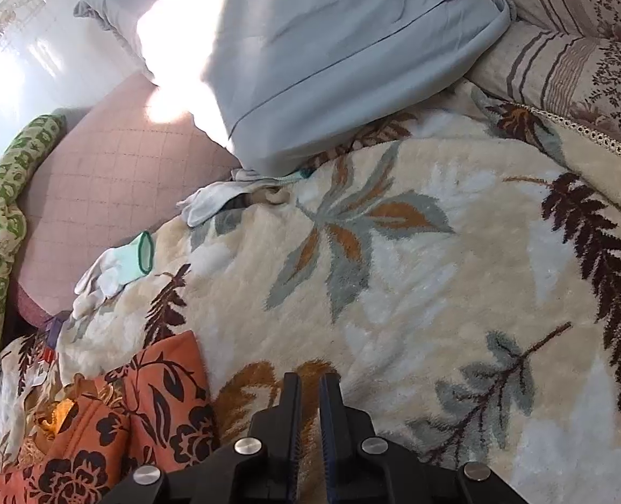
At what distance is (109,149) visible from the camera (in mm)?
378

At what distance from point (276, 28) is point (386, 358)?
29.4cm

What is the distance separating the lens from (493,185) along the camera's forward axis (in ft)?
0.780

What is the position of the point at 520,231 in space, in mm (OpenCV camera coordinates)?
(152, -19, 206)

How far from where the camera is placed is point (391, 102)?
0.886 feet

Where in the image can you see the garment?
[107, 442]

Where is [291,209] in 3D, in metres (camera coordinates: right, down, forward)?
(-0.018, -0.041, 0.317)

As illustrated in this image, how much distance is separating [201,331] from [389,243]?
0.178 meters

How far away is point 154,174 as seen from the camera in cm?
39.3

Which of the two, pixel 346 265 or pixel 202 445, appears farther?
pixel 346 265

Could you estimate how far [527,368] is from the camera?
0.150m

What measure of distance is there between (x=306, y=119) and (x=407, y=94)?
98mm

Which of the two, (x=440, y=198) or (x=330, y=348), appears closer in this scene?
(x=330, y=348)

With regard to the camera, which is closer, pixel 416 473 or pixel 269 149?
pixel 416 473

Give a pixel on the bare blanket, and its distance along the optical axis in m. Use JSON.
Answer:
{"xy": [435, 292], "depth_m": 0.206}

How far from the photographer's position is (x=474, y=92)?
0.292m

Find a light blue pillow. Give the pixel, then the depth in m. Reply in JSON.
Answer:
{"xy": [301, 39], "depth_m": 0.255}

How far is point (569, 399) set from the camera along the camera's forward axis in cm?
12.6

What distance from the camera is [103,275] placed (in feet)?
1.320

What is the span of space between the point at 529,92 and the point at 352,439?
0.353 metres
